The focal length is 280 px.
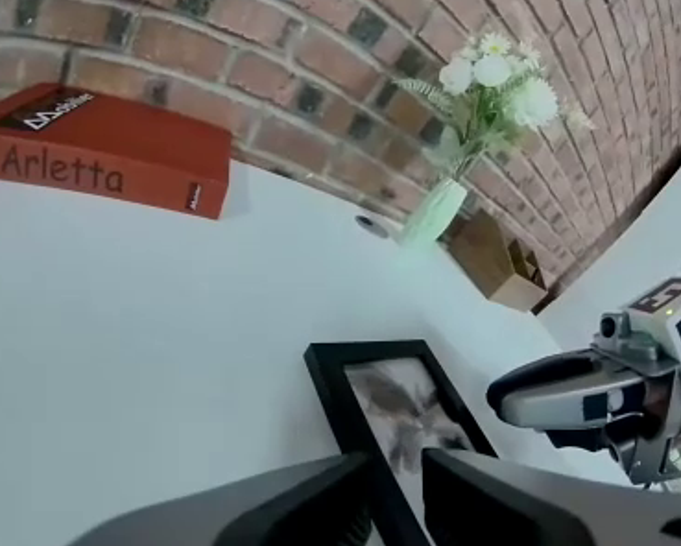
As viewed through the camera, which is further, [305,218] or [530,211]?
[530,211]

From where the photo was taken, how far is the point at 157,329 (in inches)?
5.71

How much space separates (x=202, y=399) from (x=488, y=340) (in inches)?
13.71

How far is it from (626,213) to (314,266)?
129.7cm

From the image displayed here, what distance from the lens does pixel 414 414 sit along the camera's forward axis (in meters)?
0.167

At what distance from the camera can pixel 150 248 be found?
7.31 inches

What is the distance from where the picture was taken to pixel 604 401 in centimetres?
12.2

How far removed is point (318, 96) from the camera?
35.2cm

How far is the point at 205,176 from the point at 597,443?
0.397 m

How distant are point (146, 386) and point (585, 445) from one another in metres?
0.311

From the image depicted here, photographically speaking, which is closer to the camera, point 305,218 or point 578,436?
point 578,436

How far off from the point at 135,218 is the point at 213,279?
3.34 inches

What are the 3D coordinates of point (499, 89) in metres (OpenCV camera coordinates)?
(0.170, -0.216, 0.260)

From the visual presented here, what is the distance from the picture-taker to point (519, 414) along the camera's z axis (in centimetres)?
15.2

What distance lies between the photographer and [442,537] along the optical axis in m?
0.070

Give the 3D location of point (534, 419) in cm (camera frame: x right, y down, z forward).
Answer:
(13.2, 10.0, 14.6)

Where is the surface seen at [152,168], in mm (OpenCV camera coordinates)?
(-148, -83, 200)

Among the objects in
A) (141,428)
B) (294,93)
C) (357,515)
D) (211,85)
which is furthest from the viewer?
(294,93)

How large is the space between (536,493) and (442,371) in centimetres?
17.0

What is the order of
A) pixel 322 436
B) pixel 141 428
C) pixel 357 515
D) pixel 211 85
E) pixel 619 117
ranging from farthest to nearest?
1. pixel 619 117
2. pixel 211 85
3. pixel 322 436
4. pixel 141 428
5. pixel 357 515

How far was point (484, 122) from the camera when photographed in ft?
0.985

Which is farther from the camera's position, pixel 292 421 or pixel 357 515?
pixel 292 421

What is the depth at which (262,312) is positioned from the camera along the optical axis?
193 millimetres
